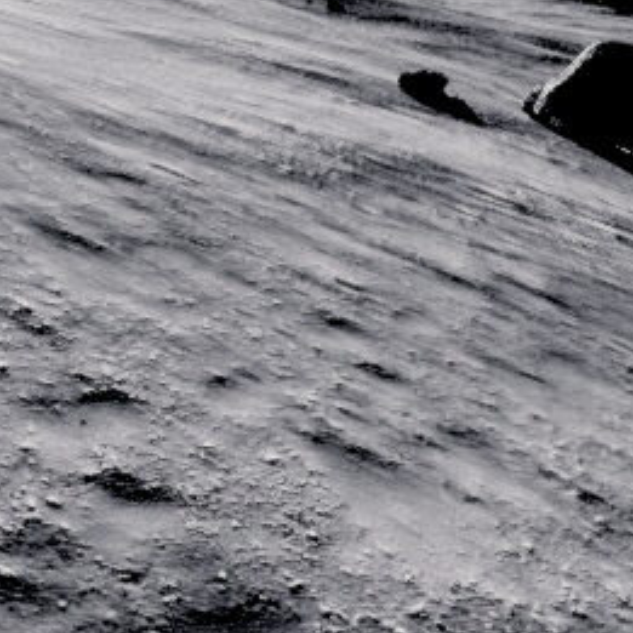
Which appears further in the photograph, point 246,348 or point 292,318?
point 292,318

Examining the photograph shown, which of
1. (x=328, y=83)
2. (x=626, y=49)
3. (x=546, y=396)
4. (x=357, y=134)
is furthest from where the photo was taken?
(x=626, y=49)

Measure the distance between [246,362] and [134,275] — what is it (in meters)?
1.74

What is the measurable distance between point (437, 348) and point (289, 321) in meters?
2.22

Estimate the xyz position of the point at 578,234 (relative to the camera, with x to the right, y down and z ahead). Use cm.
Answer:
(680, -228, 2144)

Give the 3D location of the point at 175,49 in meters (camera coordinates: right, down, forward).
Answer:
(-5.91, -11.16, 31.01)

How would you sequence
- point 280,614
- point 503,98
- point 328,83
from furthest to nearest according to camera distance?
point 503,98, point 328,83, point 280,614

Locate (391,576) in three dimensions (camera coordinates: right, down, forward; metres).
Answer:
(0.51, 1.89, 6.04)

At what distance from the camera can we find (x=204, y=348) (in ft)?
25.7

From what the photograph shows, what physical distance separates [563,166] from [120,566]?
1279 inches

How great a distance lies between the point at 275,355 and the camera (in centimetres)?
842

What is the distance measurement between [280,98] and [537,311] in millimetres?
15356

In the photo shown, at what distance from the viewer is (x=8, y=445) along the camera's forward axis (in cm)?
533

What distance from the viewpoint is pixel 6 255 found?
24.9 feet

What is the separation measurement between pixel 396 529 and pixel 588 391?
18.4ft

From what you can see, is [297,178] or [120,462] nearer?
[120,462]

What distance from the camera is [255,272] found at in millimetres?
10156

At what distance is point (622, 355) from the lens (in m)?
13.3

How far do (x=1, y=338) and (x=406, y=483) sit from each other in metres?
3.81

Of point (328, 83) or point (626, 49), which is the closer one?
point (328, 83)

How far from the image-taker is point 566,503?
325 inches

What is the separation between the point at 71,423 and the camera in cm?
585

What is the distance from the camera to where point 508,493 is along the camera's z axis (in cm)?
794
